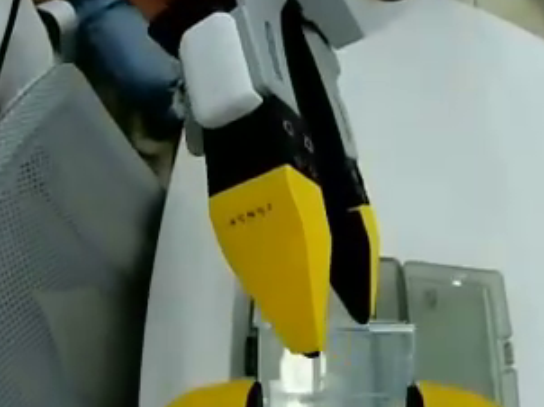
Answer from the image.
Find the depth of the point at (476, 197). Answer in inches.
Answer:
Looks like 15.5 inches.
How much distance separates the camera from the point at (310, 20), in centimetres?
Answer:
Close to 15.8 centimetres.
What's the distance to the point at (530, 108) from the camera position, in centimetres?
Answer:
It's 51.5 centimetres away.
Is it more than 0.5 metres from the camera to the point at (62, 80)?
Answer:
Nope.
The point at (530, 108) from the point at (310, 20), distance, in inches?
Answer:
Roughly 21.6 inches.
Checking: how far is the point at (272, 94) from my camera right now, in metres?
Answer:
Roughly 0.103 metres from the viewpoint.
